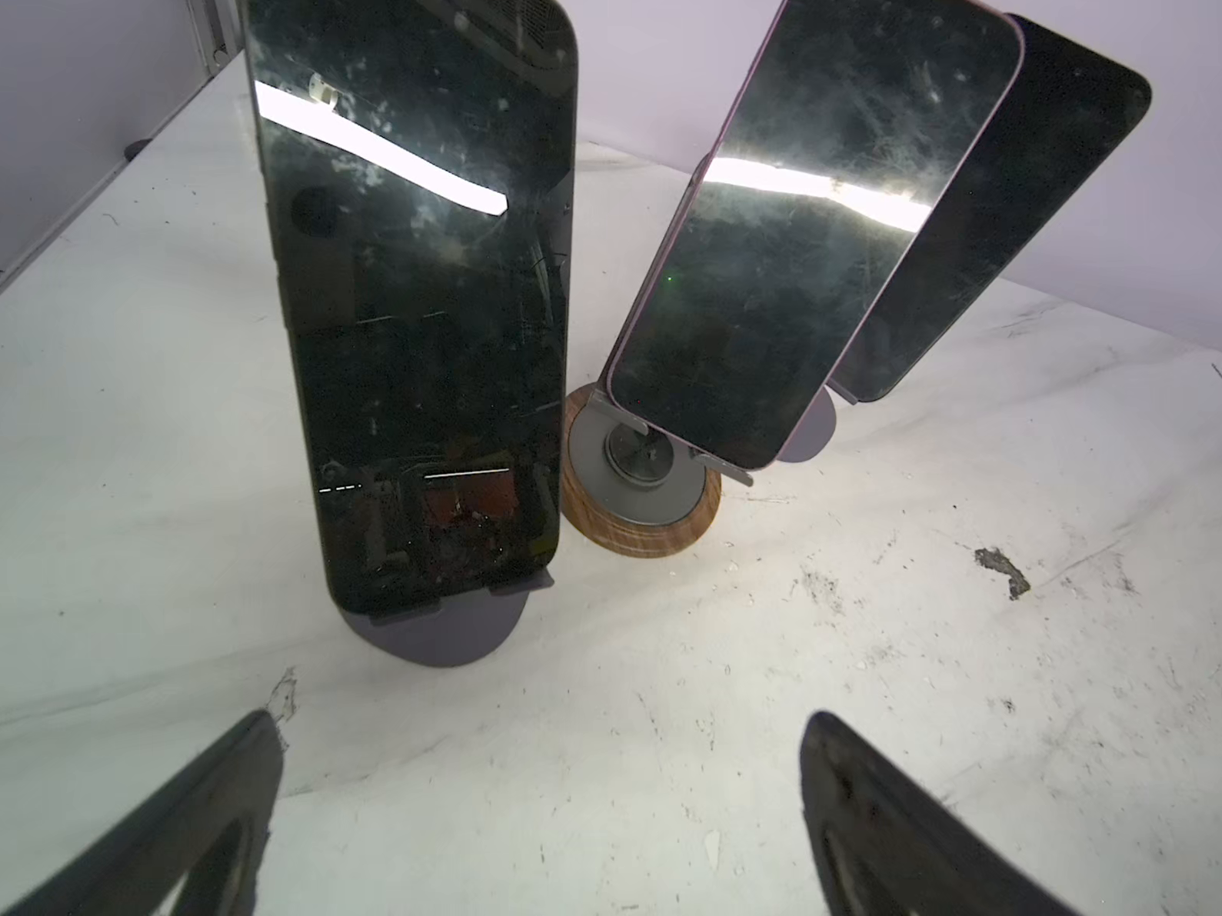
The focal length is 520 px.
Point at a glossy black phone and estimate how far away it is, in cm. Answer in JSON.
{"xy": [417, 94], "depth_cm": 11.2}
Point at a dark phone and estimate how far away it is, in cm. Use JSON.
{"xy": [884, 74], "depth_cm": 15.7}
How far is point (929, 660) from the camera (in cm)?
25.0
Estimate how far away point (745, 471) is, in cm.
20.1
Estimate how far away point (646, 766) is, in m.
0.20
